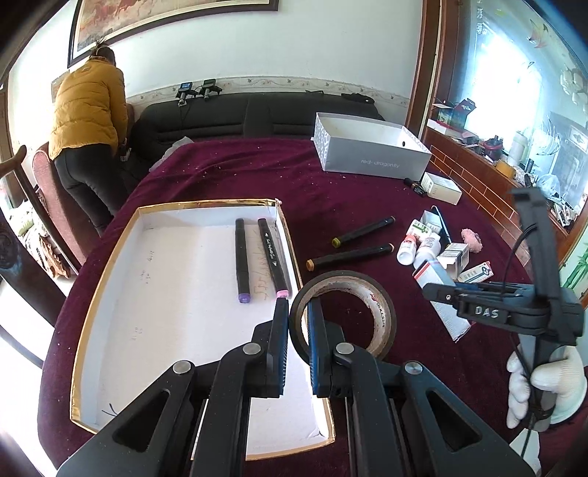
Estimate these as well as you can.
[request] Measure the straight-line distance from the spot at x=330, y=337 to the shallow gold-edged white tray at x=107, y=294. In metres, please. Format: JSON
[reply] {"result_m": 0.254}
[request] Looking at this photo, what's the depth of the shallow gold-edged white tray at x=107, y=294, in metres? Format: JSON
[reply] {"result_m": 0.189}
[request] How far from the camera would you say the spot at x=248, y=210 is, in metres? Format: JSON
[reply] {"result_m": 0.332}
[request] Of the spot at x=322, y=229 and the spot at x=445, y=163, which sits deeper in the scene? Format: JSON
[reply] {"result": "spot at x=445, y=163"}
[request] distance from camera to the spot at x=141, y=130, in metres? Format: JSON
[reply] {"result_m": 1.143}
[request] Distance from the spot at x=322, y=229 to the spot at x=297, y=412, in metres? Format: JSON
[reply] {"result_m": 0.264}
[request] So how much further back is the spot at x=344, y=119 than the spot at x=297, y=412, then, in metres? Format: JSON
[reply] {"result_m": 0.409}
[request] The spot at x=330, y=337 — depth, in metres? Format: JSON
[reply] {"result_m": 0.085}
